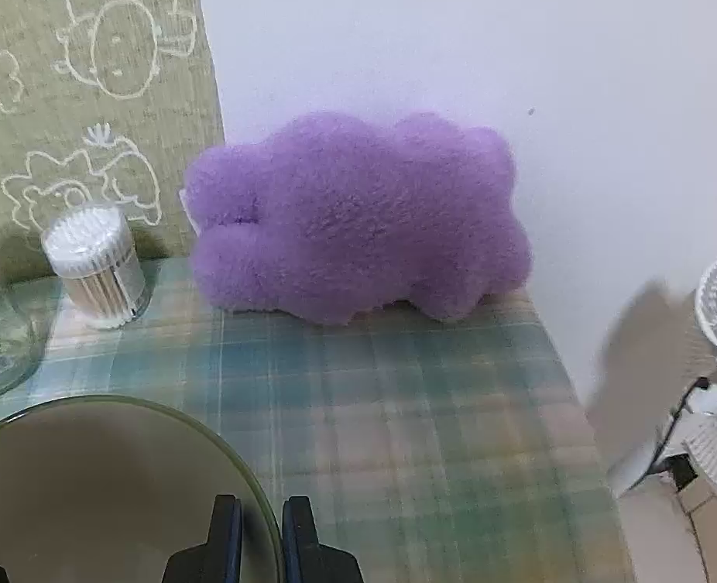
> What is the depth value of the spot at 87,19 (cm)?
23.2 centimetres
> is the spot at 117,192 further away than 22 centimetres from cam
yes
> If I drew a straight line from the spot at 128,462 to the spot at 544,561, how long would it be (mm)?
206 millimetres
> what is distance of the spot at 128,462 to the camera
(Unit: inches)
5.4 inches
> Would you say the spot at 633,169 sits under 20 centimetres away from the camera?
no
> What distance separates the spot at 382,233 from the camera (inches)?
10.9 inches
